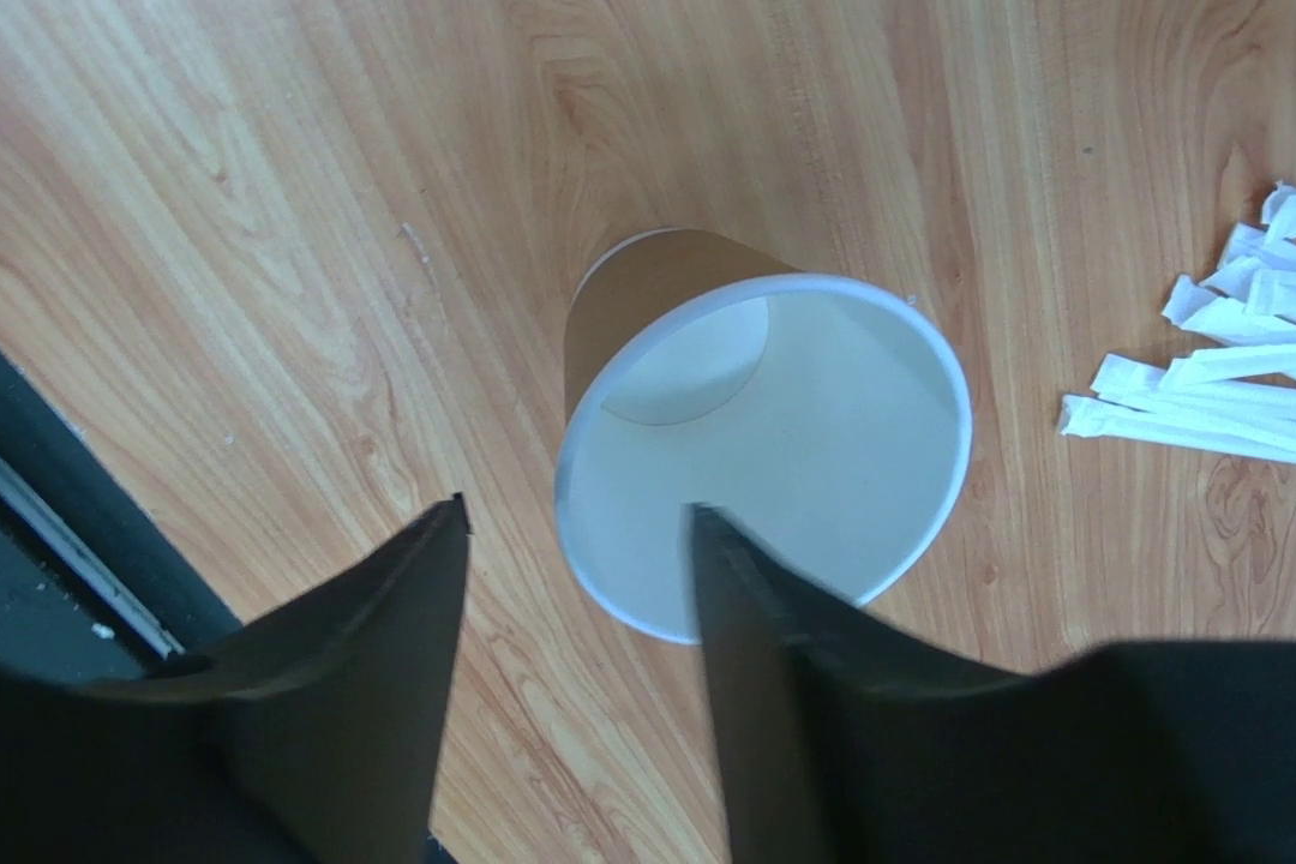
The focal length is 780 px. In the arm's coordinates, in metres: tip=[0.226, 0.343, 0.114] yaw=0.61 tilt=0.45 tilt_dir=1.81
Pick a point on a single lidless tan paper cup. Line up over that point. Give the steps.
Single lidless tan paper cup: pixel (760, 450)
Where the gripper would land: (572, 500)
Offset right in the image ≈ 0.063 m
Offset up in the image ≈ -0.023 m, ignoring height (the point only appears above the landing spot because of the viewpoint)
Image right, in the arm's axes = (cos(yaw), sin(yaw)) = (cos(0.61), sin(0.61)) = (0.820, 0.573)
Image up, in the arm's axes = (-sin(yaw), cos(yaw)) = (-0.573, 0.820)
Move = offset right × image right + offset up × image up = 0.063 × (0.820, 0.573) + (-0.023) × (-0.573, 0.820) = (0.065, 0.017) m
Target = tip + move = (0.226, 0.343) + (0.065, 0.017) = (0.291, 0.360) m
Length of the move = √(0.065² + 0.017²) = 0.067 m
Already lined up (within 0.02 m)? 0.067 ≥ 0.02, so no
